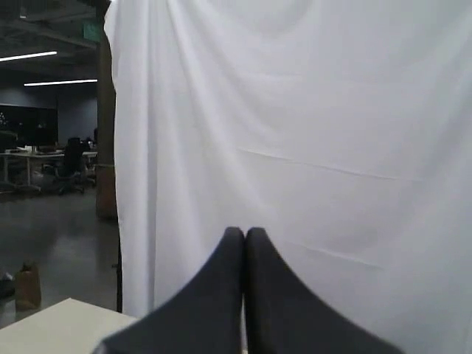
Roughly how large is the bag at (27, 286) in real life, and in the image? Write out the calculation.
True span ≈ 31.2 cm
Opposite edges: (27, 263), (28, 309)
Apparent span = √((28 − 27)² + (309 − 263)²) = 46 px
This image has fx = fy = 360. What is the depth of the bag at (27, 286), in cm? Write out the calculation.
Distance from the camera = focal length × true span ÷ apparent span = 360 × 31.2 ÷ 46 = 244.2 cm
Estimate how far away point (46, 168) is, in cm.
546.2
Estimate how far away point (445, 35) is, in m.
0.744
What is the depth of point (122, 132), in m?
0.955
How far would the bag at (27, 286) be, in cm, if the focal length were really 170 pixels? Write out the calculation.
Distance from the camera = focal length × true span ÷ apparent span = 170 × 31.2 ÷ 46 = 115.3 cm
